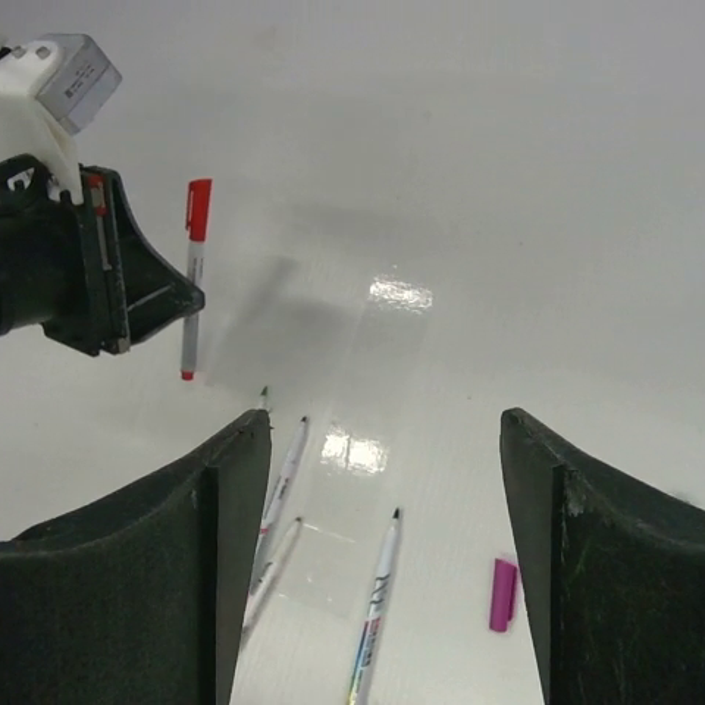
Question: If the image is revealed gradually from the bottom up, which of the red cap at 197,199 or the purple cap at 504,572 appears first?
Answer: the purple cap

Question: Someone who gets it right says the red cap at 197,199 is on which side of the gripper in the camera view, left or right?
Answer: left

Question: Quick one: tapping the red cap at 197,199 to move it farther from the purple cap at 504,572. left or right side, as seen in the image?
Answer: right

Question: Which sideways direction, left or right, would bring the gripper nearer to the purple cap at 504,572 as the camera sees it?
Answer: right

